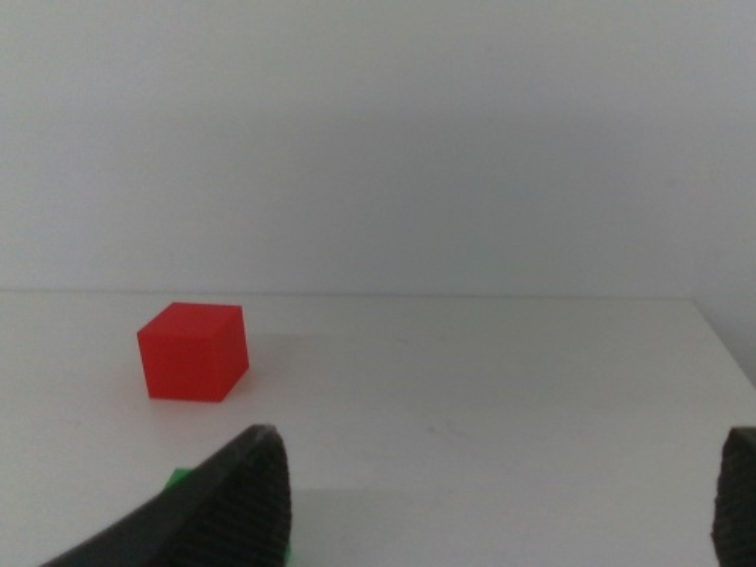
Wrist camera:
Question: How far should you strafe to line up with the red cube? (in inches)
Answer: Left by 8 inches

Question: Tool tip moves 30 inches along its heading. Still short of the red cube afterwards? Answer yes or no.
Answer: No

